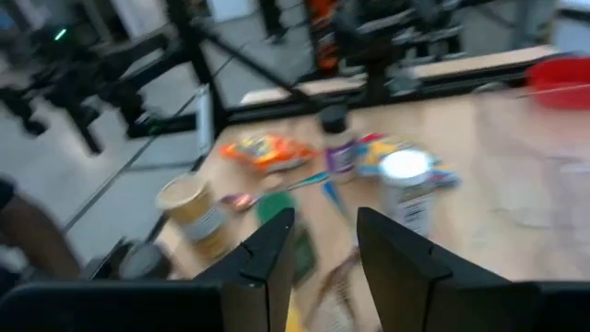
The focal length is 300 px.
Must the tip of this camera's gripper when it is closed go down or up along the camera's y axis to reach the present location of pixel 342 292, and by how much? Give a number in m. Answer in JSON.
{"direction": "down", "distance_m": 0.116}

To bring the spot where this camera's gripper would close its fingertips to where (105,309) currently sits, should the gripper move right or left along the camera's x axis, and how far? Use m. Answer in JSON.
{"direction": "left", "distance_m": 0.033}

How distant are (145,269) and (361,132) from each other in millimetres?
424

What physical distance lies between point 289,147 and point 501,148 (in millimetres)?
323

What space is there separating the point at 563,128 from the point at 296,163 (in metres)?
0.411

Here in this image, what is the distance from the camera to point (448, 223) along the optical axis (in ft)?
1.175

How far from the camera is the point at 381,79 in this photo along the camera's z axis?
0.600 meters

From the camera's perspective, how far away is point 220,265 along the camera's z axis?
64 millimetres

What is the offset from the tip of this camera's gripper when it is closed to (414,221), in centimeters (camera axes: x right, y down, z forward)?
(11.7, 4.0, 21.2)

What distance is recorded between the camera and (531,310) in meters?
0.036

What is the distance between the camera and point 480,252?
321mm

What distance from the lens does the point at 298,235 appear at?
11.79 inches

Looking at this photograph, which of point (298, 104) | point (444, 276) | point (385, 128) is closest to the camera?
point (444, 276)

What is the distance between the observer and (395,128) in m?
0.545

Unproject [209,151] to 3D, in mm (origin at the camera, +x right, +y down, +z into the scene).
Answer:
(-183, -33, 631)

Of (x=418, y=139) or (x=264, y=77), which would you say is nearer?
(x=418, y=139)

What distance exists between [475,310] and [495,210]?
0.379 metres

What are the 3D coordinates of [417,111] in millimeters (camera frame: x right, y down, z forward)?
(235, -110, 578)

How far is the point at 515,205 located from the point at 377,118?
292 millimetres

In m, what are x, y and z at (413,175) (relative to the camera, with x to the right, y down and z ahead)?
(0.114, 0.008, 0.288)

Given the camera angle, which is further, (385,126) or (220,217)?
(385,126)

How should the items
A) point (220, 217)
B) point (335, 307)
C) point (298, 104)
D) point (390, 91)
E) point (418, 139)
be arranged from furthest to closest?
point (298, 104), point (390, 91), point (418, 139), point (220, 217), point (335, 307)

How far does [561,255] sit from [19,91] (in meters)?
0.736

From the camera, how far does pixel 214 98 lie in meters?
0.668

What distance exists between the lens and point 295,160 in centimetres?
49.6

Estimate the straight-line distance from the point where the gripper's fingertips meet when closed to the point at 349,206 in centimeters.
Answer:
31.8
